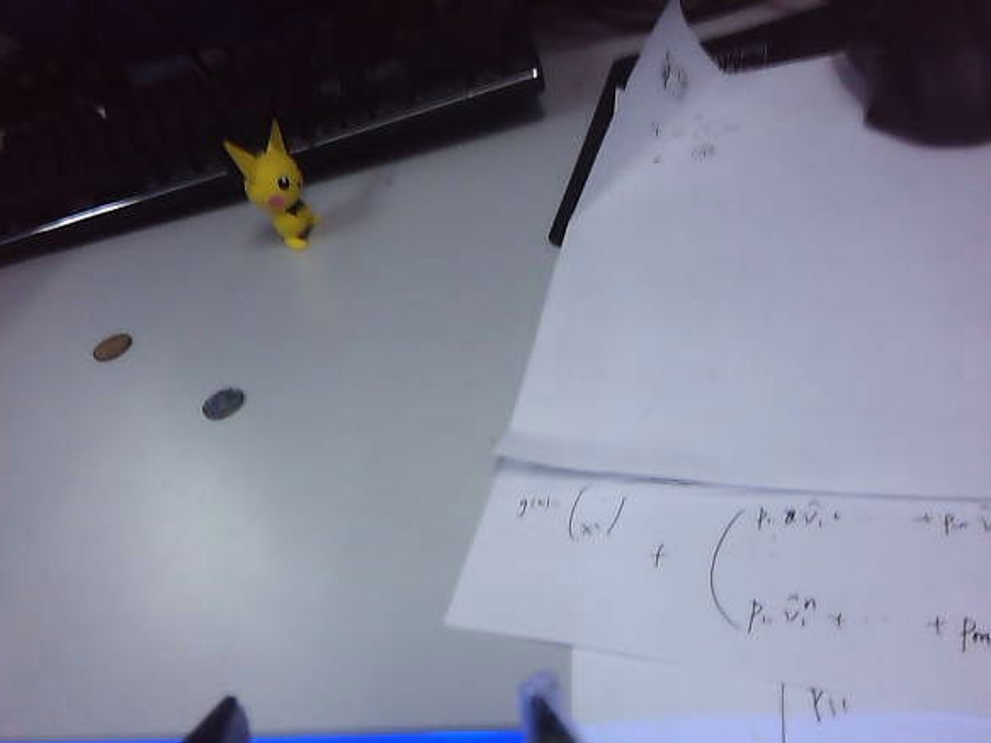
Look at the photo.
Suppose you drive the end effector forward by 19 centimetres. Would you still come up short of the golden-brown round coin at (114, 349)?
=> Yes
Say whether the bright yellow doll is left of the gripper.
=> Yes
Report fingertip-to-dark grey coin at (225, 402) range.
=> About 26.6 centimetres
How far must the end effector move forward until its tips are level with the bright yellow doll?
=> About 34.1 centimetres
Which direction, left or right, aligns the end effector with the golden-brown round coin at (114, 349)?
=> Left
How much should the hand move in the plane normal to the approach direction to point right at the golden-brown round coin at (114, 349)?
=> Left by 17.3 centimetres; down by 10.2 centimetres
